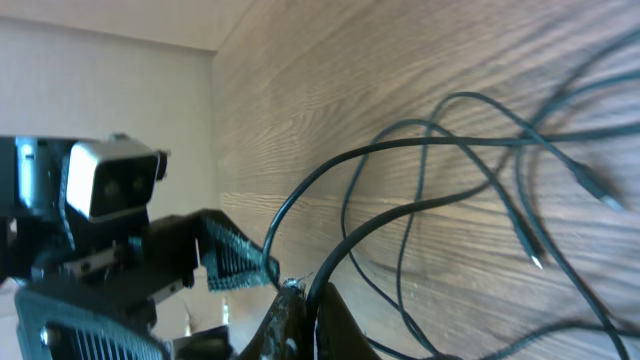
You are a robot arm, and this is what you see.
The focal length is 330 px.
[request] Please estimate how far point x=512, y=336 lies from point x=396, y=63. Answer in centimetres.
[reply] Approx. 25.1 centimetres
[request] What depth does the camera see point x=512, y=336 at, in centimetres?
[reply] Approx. 23.4 centimetres
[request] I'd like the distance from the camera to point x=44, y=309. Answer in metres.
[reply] Approx. 0.153 metres
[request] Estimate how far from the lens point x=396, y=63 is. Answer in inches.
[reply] Approx. 12.5 inches
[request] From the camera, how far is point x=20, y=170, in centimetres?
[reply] Approx. 22.8 centimetres
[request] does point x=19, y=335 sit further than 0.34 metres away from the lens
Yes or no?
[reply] No
